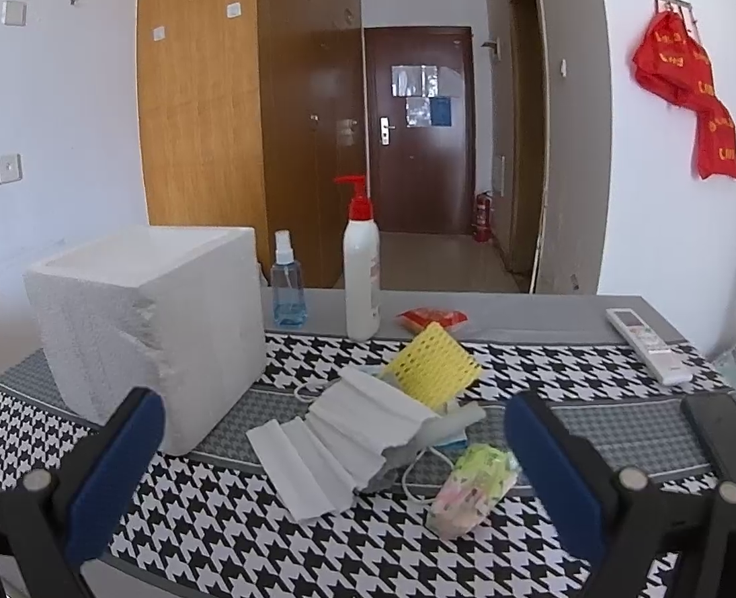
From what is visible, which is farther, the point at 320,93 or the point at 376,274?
the point at 320,93

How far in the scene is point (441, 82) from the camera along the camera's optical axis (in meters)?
3.45

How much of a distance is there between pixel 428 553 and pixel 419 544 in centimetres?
1.1

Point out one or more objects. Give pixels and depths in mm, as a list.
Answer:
- white pleated cloth (340,441): 316 mm
- red-topped pump bottle (361,267): 479 mm
- small blue spray bottle (288,290): 538 mm
- yellow perforated sponge (431,364): 368 mm
- houndstooth table (333,549): 241 mm

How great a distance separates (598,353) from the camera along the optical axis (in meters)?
0.46

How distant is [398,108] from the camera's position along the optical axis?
3.60m

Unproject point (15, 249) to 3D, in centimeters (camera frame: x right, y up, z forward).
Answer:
(-109.9, 13.7, 93.6)

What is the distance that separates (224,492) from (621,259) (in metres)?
1.48

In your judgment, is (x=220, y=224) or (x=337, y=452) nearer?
(x=337, y=452)

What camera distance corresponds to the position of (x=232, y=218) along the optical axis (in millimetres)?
1579

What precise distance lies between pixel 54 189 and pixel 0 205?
241 mm

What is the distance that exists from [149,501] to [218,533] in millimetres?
66

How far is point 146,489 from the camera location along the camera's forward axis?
273mm

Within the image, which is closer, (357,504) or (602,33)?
(357,504)

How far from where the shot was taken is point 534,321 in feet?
1.80

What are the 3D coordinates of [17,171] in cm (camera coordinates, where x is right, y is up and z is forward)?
(-109.0, 38.6, 89.1)

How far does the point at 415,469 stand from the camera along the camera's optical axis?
0.31 meters

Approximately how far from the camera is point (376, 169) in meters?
3.86
